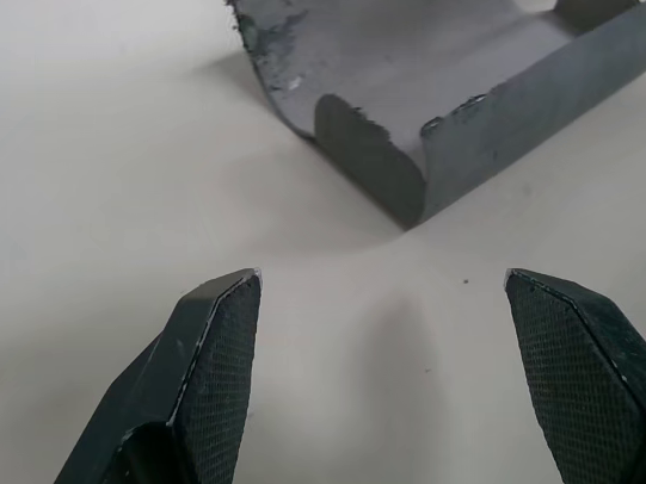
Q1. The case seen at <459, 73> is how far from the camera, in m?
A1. 0.201

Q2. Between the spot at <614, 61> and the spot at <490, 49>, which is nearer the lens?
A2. spot at <614, 61>

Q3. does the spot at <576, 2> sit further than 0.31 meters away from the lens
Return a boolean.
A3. false

